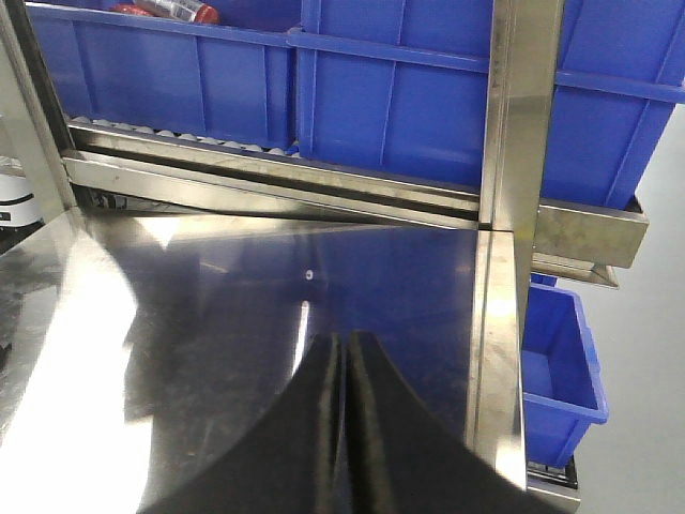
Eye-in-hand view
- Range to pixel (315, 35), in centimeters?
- Roughly 64.7 centimeters.
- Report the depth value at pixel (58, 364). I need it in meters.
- I'd say 0.472 meters.
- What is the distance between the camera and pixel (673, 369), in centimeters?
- I'd estimate 148.1 centimeters.
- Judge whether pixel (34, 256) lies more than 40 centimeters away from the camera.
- Yep.
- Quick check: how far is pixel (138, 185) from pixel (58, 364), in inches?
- I get 12.7 inches.
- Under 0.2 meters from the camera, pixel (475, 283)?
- Nope.
